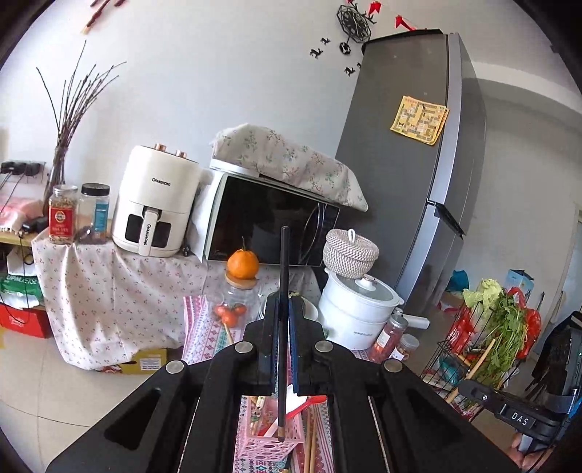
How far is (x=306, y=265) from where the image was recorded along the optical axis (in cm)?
83.5

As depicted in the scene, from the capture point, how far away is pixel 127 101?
0.527 meters

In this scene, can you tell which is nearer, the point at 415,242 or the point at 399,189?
the point at 415,242

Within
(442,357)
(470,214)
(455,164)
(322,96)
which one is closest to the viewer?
(442,357)

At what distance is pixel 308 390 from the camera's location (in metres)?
0.061

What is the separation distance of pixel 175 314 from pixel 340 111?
123.3 cm

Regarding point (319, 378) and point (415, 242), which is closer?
point (319, 378)

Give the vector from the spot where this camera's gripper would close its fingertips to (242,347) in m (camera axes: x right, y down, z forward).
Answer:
(-0.015, 0.002, -0.057)

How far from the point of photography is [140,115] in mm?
582

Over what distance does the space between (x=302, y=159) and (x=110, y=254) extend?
2.032 ft

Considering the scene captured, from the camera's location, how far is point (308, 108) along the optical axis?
94.5 centimetres

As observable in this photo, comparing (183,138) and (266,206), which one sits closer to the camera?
(266,206)

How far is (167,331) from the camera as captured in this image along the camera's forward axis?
0.639 m

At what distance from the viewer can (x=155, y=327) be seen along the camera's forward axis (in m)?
0.614

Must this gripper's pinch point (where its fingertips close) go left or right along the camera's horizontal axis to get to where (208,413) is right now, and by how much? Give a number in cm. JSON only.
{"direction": "left", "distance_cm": 1.9}

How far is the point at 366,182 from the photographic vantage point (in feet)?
3.099

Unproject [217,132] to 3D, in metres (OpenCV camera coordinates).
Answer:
(-0.269, -0.453, 0.784)

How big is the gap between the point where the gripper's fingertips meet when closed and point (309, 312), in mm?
514

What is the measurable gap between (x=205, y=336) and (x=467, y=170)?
1268 millimetres

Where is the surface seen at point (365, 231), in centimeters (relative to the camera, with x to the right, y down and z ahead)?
(35.4, -6.0, 93.4)

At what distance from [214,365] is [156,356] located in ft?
2.339

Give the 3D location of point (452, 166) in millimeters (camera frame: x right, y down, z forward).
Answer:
(625, -296, 617)

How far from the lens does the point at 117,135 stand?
1.837 feet

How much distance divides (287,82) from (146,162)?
0.750 m

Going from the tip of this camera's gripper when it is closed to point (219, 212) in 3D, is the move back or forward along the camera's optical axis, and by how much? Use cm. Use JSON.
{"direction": "forward", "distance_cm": 44.5}

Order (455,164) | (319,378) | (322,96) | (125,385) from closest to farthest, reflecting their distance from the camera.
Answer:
1. (319,378)
2. (125,385)
3. (455,164)
4. (322,96)

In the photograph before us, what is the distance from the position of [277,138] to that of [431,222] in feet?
2.008
